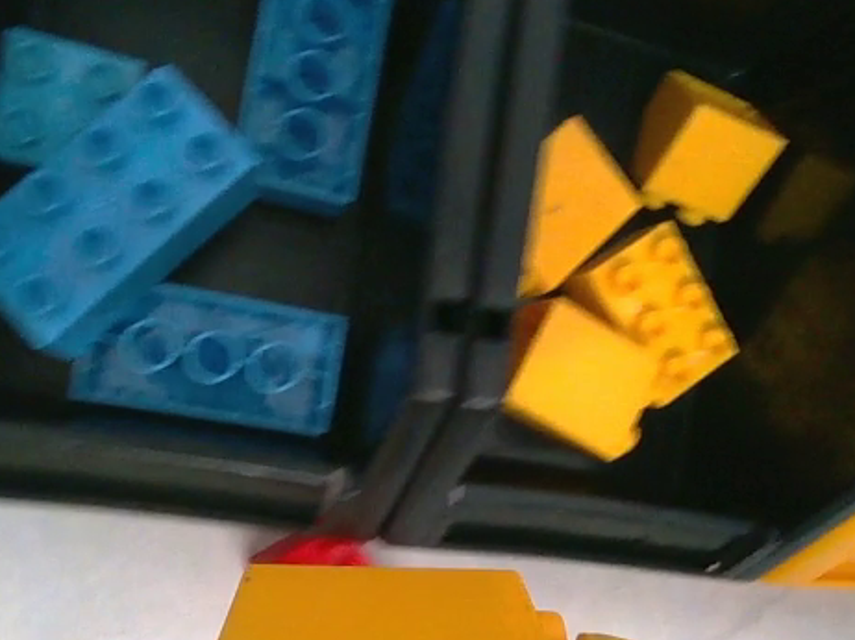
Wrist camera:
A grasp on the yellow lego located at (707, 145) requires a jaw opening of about 3.9 cm.
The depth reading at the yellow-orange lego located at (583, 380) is 20.3 cm.
